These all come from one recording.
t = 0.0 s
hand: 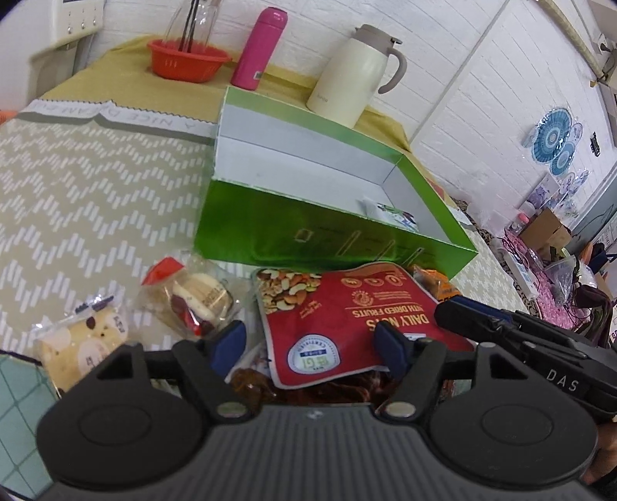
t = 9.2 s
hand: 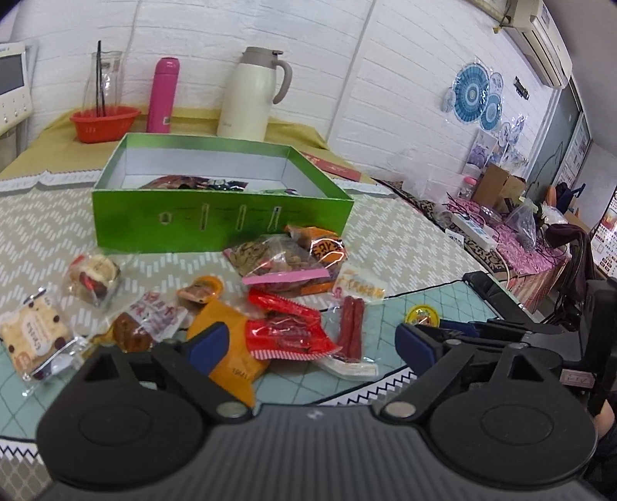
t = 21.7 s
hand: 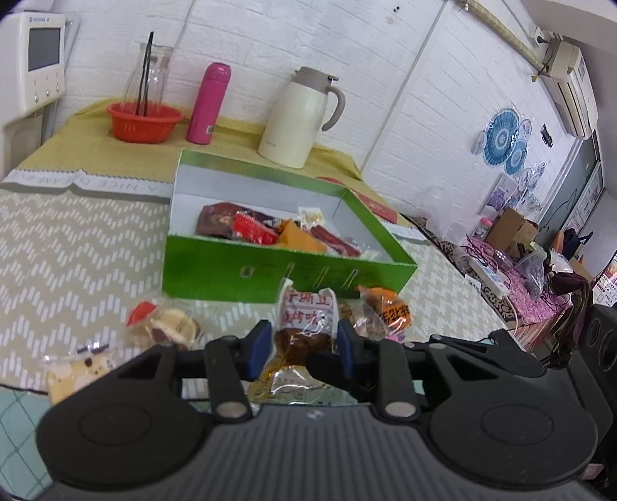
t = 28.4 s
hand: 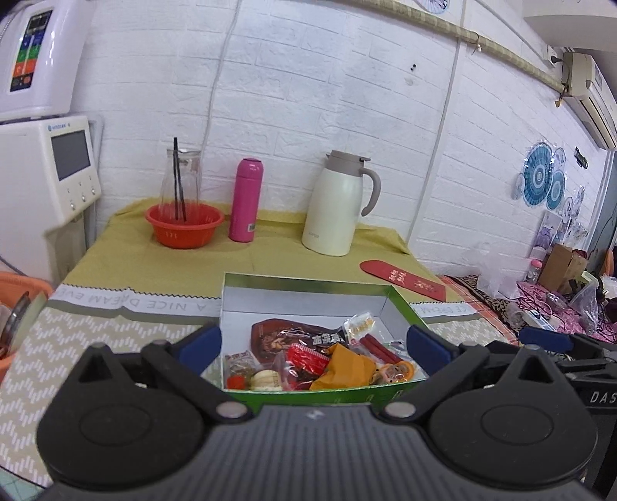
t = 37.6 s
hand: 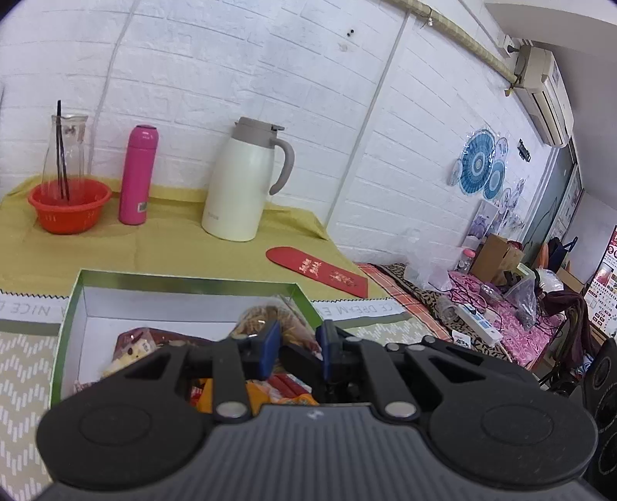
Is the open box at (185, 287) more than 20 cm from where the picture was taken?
Yes.
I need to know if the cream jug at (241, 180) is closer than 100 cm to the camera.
Yes.
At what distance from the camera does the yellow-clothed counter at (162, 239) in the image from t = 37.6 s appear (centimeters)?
49.8 cm.
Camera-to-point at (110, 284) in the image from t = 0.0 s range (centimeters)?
14.9 cm.
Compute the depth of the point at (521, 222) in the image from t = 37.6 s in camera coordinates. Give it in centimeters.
169.8 cm.
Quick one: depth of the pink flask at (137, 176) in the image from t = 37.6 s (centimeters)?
46.0 cm.
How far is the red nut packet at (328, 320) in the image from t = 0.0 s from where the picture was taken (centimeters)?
16.7 cm.
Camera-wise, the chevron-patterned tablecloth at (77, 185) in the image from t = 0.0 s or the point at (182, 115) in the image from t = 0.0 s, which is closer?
The chevron-patterned tablecloth at (77, 185) in the image from t = 0.0 s.
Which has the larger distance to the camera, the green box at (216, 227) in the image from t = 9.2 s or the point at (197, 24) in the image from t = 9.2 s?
The point at (197, 24) in the image from t = 9.2 s.
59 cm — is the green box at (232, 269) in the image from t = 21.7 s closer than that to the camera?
Yes.
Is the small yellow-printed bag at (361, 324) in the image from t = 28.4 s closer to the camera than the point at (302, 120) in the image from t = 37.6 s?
Yes.
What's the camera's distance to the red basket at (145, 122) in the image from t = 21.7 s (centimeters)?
43.9 cm.
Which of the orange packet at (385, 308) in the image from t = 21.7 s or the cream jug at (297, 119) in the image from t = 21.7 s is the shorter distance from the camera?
The orange packet.
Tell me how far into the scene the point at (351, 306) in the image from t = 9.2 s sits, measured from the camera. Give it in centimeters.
26.9 cm.
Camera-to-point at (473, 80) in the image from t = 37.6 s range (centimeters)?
85.5 cm.
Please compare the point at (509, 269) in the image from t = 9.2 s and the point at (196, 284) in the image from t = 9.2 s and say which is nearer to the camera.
The point at (196, 284) in the image from t = 9.2 s.
